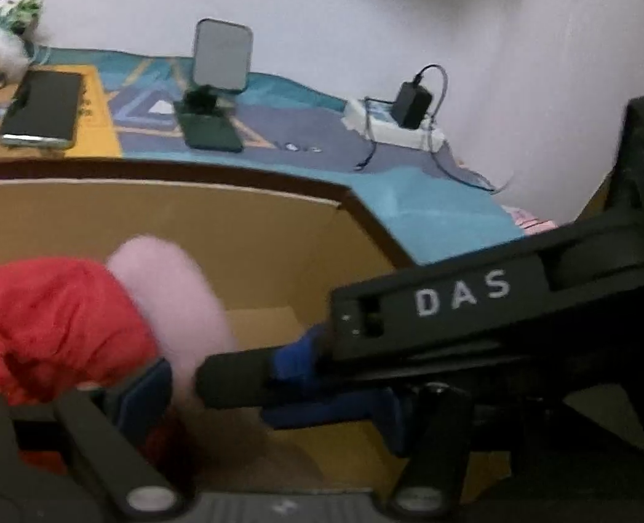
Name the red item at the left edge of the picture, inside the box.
A bunched-up red cloth item

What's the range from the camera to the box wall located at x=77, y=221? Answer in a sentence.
Along the camera's viewing axis, the box wall located at x=77, y=221 is 21.0 centimeters out.

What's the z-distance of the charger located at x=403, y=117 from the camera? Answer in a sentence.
Looking through the camera, the charger located at x=403, y=117 is about 65.5 centimeters away.

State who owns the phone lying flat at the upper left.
Can't tell from the photo

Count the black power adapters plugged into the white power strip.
There is one black power adapter plugged in.

